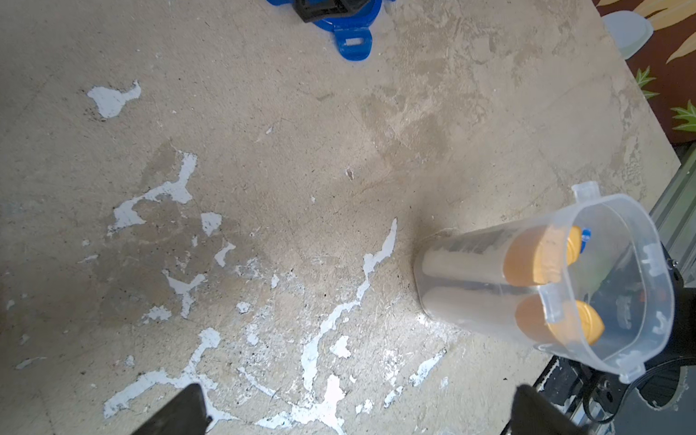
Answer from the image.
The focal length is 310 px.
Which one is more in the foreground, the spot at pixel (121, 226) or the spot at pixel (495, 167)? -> the spot at pixel (121, 226)
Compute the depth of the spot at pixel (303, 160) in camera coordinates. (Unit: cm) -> 24.9 cm
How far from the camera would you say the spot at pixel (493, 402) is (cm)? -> 26.7 cm
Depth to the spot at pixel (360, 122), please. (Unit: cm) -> 27.0 cm
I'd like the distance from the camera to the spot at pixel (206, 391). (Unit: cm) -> 20.2 cm
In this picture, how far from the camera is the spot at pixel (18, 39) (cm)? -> 20.4 cm
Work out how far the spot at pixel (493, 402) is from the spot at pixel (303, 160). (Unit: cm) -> 25.8 cm
